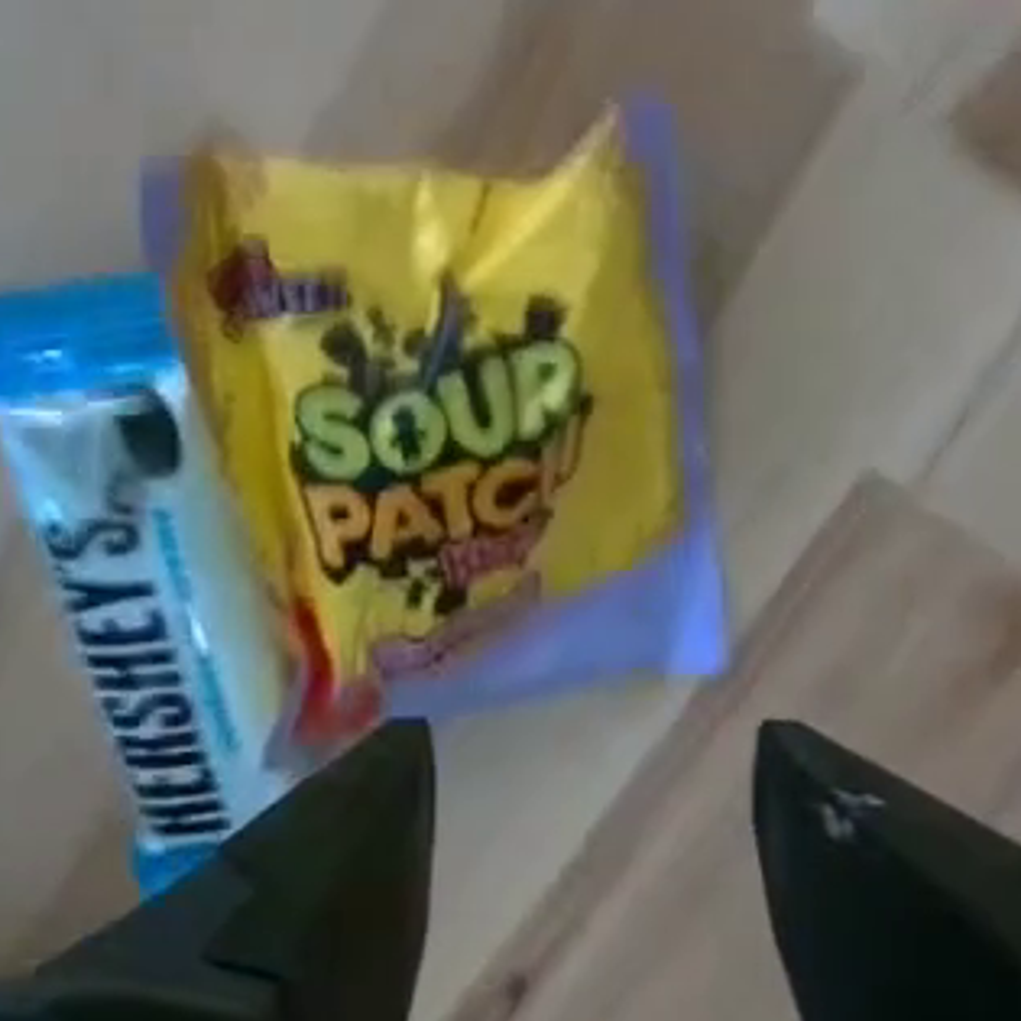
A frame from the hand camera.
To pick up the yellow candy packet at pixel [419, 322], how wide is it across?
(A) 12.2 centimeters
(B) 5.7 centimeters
(B)
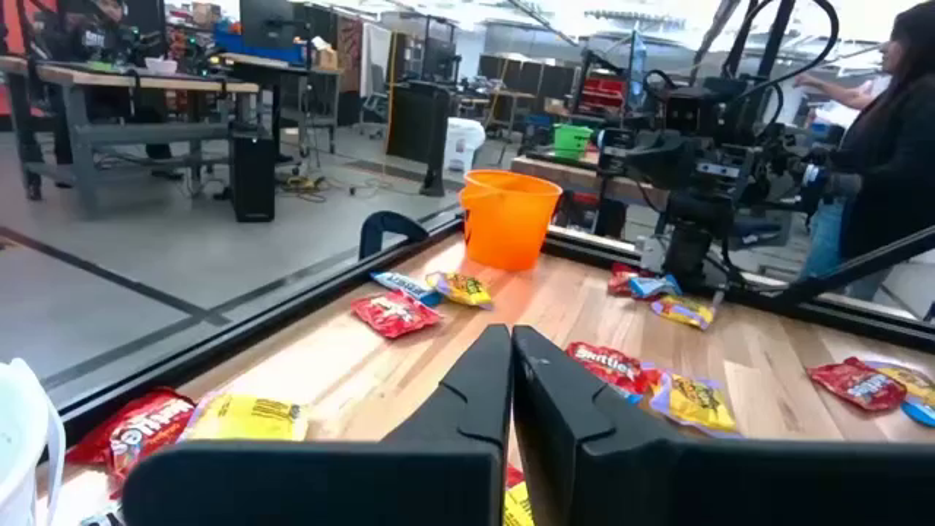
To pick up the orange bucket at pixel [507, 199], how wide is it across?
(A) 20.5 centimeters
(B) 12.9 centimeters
(B)
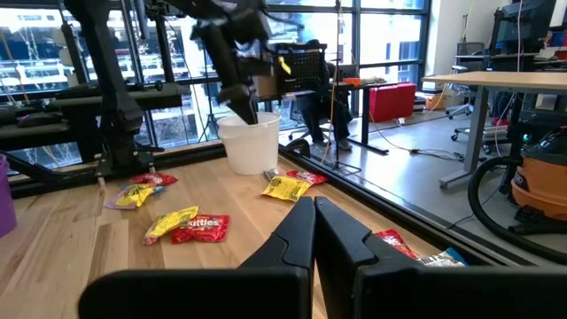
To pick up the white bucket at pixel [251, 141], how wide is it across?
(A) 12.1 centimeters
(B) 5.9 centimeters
(A)
